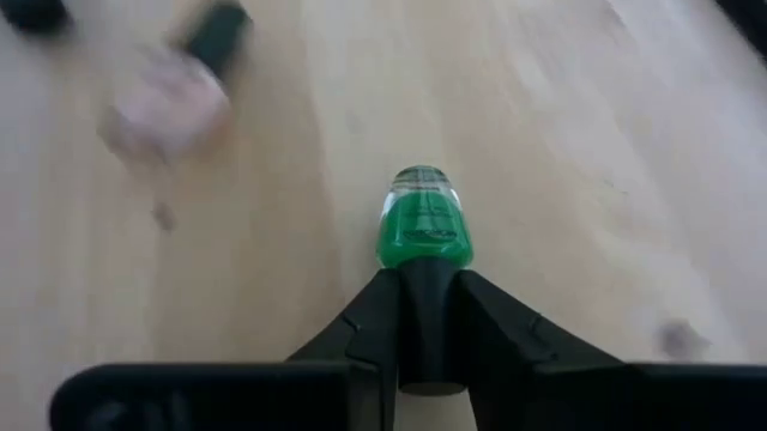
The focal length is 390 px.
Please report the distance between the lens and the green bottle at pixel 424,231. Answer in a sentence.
The camera is separated from the green bottle at pixel 424,231 by 4.0 inches.
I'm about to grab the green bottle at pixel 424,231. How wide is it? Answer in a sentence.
The estimated width of the green bottle at pixel 424,231 is 0.9 inches.
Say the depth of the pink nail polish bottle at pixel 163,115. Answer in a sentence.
The z-distance from the camera to the pink nail polish bottle at pixel 163,115 is 4.2 inches.
